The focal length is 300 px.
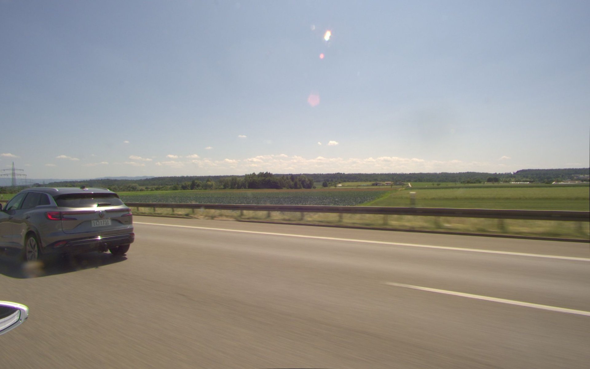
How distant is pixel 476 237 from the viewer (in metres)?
9.93

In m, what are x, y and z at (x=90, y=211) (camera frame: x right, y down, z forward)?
(-3.56, 0.35, 5.24)

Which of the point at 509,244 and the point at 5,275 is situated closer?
the point at 5,275

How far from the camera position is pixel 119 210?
5535 millimetres

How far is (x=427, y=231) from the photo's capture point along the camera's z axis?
1078cm

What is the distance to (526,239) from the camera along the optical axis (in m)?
9.28

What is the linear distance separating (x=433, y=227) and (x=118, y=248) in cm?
1007

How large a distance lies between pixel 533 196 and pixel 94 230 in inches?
2636

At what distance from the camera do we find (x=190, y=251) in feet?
25.2

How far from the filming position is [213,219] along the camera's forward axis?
17.5 meters

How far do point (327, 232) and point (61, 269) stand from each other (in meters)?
7.99

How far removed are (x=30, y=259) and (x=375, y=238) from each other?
9204 mm

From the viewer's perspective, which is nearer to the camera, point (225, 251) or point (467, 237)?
point (225, 251)

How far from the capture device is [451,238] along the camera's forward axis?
31.6 ft

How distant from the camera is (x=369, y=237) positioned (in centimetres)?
988

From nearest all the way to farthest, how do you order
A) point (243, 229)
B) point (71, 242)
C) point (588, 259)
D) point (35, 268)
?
point (71, 242) < point (35, 268) < point (588, 259) < point (243, 229)

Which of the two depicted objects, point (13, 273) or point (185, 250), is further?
point (185, 250)

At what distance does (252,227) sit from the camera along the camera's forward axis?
1309 centimetres

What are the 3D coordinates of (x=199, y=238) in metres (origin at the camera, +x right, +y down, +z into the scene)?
(-3.16, 1.53, 9.90)

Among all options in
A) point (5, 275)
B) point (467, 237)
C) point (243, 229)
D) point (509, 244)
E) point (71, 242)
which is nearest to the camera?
point (71, 242)

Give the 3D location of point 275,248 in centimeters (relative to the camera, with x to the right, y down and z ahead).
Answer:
(-55, 152, 815)

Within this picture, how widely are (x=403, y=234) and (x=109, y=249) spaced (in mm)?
8883

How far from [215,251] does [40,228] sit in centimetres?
355
